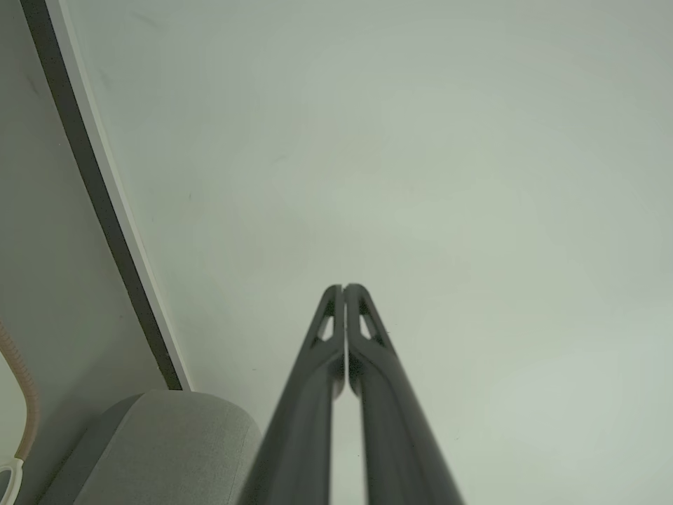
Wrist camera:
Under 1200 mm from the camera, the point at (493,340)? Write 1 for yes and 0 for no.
1
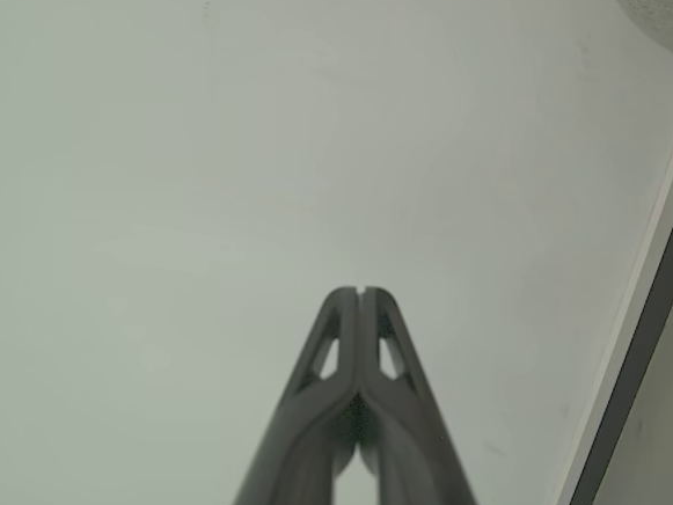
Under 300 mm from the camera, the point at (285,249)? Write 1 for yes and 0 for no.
0
